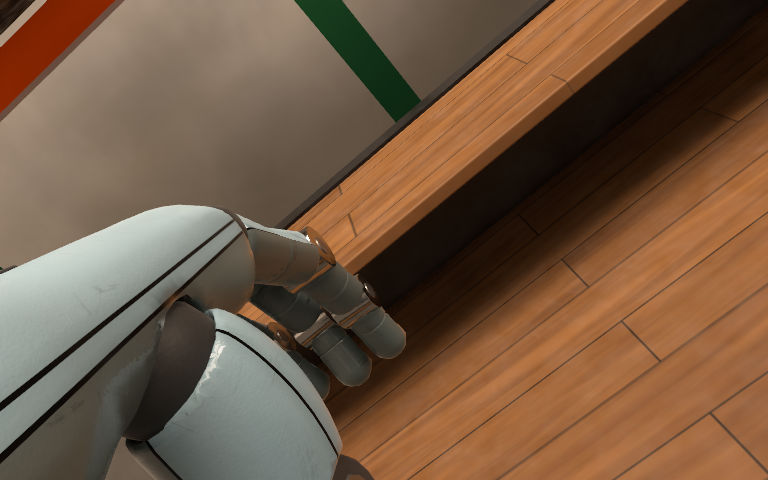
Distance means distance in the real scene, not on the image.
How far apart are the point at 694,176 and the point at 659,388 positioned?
0.400 metres

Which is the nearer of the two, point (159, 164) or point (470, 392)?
point (470, 392)

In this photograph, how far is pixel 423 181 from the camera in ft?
3.065

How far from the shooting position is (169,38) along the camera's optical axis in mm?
2416

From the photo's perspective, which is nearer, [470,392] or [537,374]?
[537,374]

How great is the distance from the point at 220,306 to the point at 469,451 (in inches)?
34.42

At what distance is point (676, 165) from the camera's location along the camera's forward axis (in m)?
1.057

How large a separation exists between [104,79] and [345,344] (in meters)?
2.546

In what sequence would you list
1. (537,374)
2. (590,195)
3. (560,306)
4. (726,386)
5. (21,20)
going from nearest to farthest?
(726,386) → (537,374) → (560,306) → (590,195) → (21,20)

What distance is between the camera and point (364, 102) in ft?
8.769

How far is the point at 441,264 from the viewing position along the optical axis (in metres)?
1.314

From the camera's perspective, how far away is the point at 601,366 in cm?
87.7

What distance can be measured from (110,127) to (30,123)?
300mm

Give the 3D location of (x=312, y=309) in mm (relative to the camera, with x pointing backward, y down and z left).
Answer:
(-237, 27, 28)

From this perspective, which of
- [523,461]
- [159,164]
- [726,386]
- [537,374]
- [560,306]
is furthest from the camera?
[159,164]

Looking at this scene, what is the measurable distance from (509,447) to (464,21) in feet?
6.953

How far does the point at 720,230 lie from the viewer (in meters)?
0.903

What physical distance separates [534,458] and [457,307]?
38.5 centimetres

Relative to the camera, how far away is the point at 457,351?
1098mm

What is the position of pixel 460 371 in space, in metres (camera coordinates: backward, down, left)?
(-1.058, 0.228, -0.132)

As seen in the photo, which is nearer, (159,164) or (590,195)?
(590,195)

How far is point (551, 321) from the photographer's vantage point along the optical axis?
999mm

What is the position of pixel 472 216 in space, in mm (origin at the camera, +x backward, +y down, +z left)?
(-1278, -49, -185)
